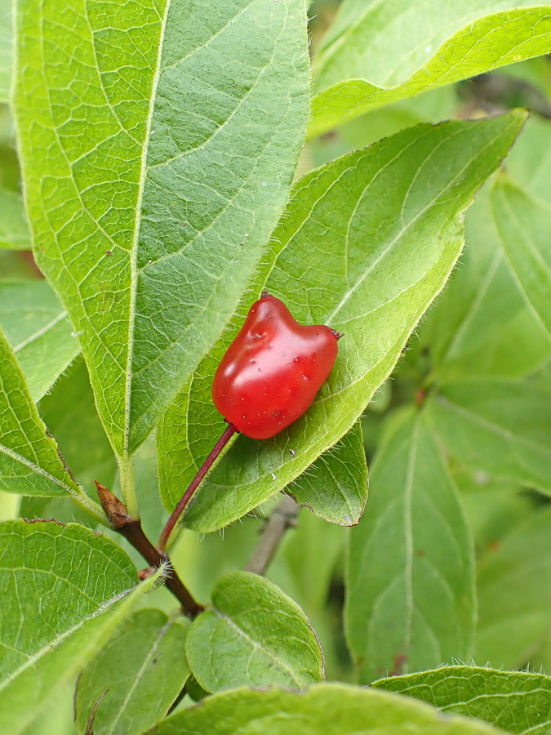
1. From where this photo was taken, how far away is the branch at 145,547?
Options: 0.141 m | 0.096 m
0.096 m
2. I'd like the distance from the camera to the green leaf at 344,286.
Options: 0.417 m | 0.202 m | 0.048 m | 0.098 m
0.098 m
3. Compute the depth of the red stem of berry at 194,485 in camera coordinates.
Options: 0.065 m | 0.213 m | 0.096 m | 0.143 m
0.096 m
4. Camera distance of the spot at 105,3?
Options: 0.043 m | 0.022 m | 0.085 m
0.085 m
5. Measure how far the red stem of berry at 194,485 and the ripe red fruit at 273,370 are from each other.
0.014 m
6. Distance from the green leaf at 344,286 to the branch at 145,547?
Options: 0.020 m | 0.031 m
0.031 m
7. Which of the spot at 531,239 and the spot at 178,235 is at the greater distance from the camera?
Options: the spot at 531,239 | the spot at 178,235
the spot at 531,239
